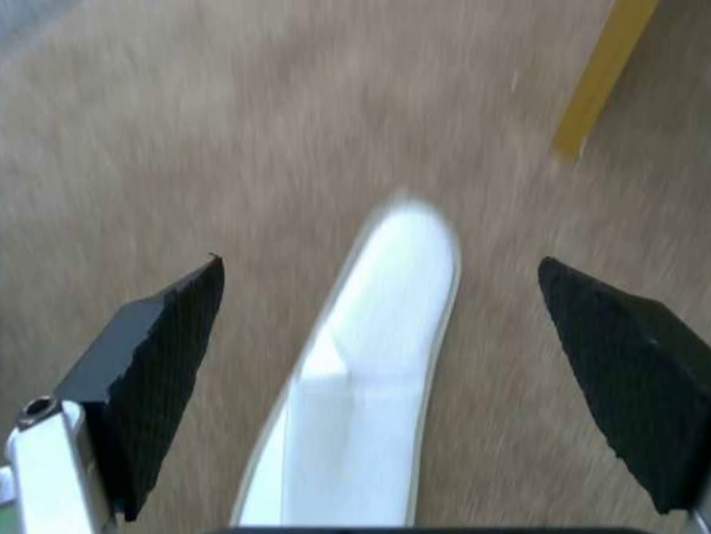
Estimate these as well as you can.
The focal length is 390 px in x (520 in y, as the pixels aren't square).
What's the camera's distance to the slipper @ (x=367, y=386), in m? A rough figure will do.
0.25 m.
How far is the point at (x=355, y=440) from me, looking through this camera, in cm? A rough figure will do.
23 cm.
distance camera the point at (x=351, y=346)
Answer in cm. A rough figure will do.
26 cm.
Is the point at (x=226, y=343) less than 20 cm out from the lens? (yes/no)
No.
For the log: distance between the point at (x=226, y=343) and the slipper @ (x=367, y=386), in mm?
121 mm.
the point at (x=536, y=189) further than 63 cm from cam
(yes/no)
No.
